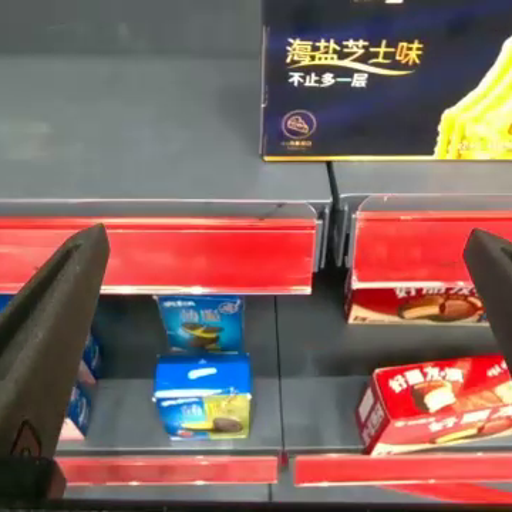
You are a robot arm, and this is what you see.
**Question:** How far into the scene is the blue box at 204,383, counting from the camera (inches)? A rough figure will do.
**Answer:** 19 in from the camera.

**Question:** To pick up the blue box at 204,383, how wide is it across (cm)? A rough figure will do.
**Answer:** Something like 10 cm.

